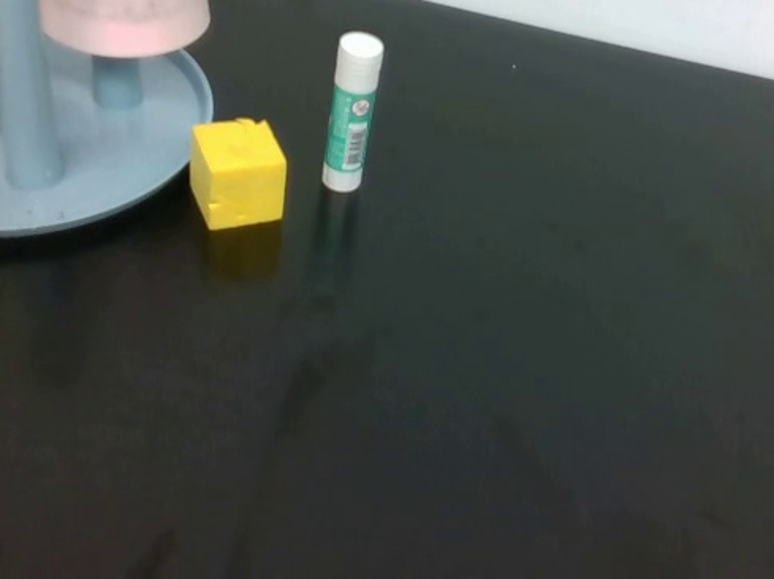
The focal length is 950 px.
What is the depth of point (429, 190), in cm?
42.2
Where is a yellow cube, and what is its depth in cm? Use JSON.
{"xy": [236, 163], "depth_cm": 36.4}
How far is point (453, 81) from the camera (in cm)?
48.8
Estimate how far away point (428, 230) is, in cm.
40.3
